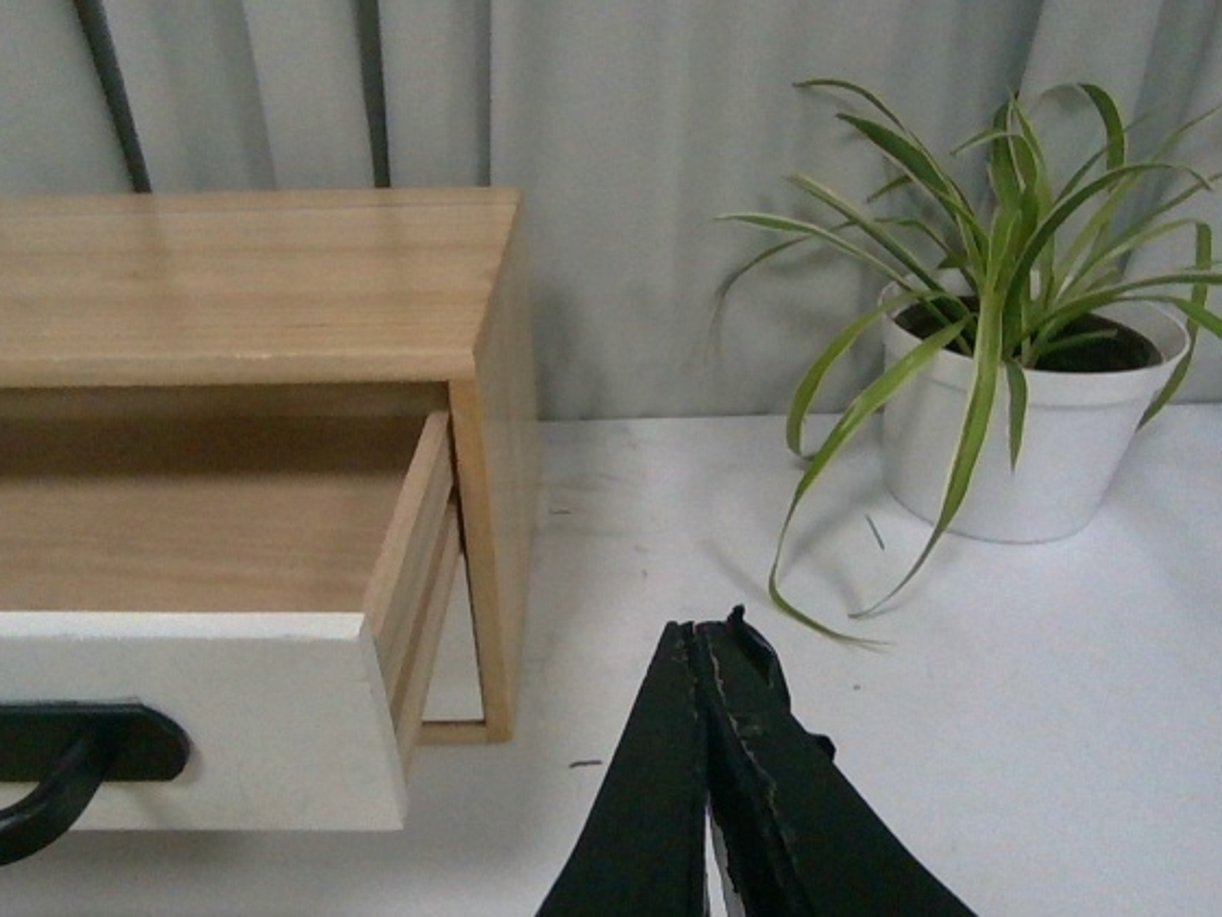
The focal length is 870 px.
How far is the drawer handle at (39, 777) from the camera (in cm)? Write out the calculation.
Physical size ≈ 3.3 cm
Opposite edges: (39, 704), (39, 850)
Size in pixels = 850 − 704 = 146 px
Depth = focal length × physical size / size in pixels = 870 × 3.3 / 146 = 19.7 cm
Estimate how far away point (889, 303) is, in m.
0.521
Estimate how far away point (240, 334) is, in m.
0.327
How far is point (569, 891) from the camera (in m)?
0.063
